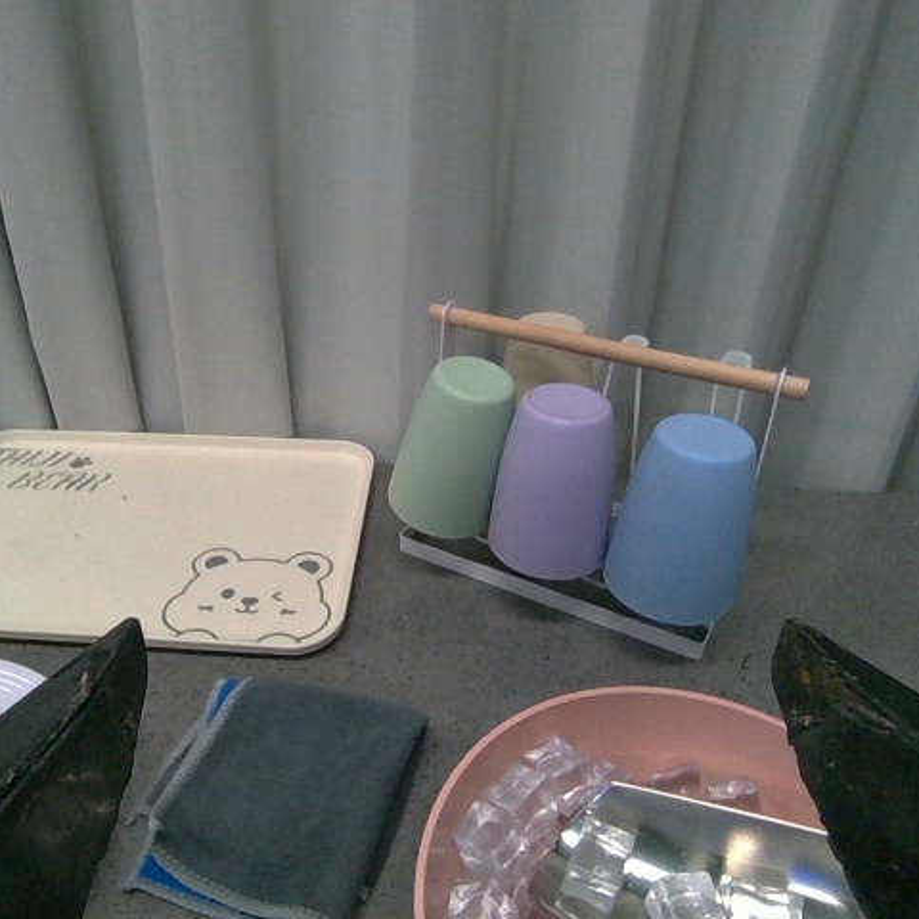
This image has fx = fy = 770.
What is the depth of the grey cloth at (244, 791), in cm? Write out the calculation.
Real size ≈ 12.5 cm
Edges: (165, 767), (390, 836)
Size in the image = √((390 - 165)² + (836 - 767)²) = 235 px
Distance from the camera = focal length · real size / size in the image = 770 · 12.5 / 235 = 41.0 cm
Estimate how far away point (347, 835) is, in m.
0.36
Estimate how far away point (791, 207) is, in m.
0.57
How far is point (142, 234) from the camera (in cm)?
64.0
